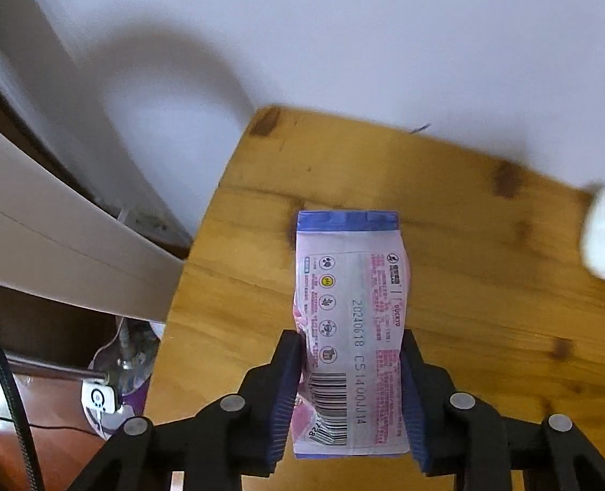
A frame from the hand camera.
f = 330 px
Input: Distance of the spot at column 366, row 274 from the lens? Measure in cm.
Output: Depth: 11.3 cm.
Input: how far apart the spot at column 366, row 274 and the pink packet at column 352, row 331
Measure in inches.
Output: I get 0.8 in.
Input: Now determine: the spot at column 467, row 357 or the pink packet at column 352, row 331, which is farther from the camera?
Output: The spot at column 467, row 357, by depth.
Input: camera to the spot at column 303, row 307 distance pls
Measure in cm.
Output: 11.1 cm.
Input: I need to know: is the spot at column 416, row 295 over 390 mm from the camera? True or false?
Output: false
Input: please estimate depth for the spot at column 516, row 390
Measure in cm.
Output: The spot at column 516, row 390 sits about 15.4 cm away.
